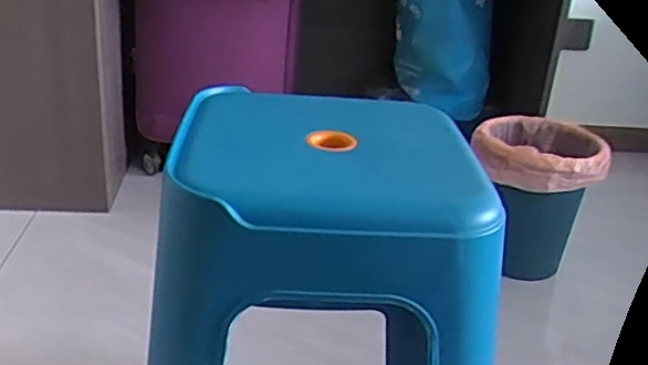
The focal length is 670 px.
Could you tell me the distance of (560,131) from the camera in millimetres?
1420

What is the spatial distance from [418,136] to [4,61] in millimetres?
1030

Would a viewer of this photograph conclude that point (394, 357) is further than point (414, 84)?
No

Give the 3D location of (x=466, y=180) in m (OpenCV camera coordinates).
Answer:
(0.127, -0.001, 0.600)

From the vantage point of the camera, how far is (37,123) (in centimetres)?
143.0

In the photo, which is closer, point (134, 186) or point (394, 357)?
point (394, 357)

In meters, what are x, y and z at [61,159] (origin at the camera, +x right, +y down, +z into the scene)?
(-0.582, -0.050, 1.483)

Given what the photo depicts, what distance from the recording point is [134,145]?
1.702 m

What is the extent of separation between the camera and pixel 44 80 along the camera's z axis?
4.587 feet

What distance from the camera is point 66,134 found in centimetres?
146.9

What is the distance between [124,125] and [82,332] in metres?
0.671

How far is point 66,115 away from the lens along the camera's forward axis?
1456 mm

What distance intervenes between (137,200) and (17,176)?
0.281 m

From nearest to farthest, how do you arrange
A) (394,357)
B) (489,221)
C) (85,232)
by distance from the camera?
(489,221)
(394,357)
(85,232)

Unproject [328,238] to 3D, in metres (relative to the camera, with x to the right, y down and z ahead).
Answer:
(0.004, 0.043, 0.514)

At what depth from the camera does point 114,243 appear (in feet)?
4.687

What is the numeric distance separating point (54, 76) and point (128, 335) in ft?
1.983

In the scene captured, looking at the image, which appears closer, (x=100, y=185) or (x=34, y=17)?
(x=34, y=17)

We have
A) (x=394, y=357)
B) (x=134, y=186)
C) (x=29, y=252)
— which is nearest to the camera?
(x=394, y=357)

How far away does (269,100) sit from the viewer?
2.410ft

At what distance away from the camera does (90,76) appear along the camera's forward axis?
1470 millimetres

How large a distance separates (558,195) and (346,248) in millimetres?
863

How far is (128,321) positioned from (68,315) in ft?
0.336
